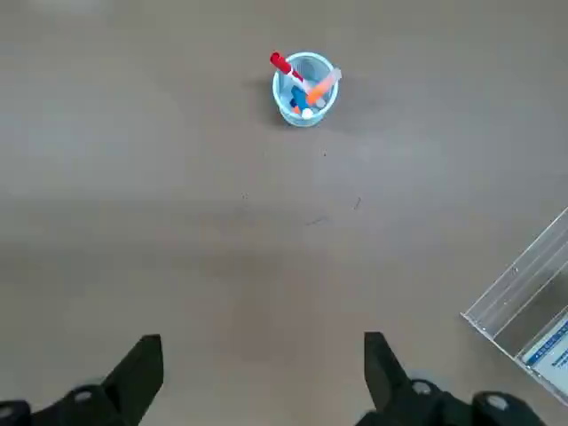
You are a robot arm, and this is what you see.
- Do you think the point at (x=319, y=60) or the point at (x=98, y=216) is closer to the camera? Answer in a sentence.
- The point at (x=319, y=60) and the point at (x=98, y=216) differ in depth, and the closer of them is the point at (x=319, y=60).
- Determine whether the point at (x=494, y=23) is located at a distance greater than 100 centimetres from the camera.
- no
- What's the distance from my viewpoint to the point at (x=187, y=208)? Measure in cm. Answer in a sentence.
- The point at (x=187, y=208) lies at roughly 60.1 centimetres from the camera.
- What's the depth to the point at (x=489, y=180)? Measure in cm. Answer in a sentence.
- From the viewpoint of this photo, the point at (x=489, y=180) is 56.5 centimetres away.
- Estimate the camera's range to the point at (x=549, y=82). Measure in cm. Answer in a sentence.
- Seen from the camera, the point at (x=549, y=82) lies at a depth of 54.4 centimetres.
- Guess how far the point at (x=311, y=98) is from the lens. Measure in cm. Answer in a sentence.
- In camera coordinates, the point at (x=311, y=98) has a depth of 50.0 centimetres.
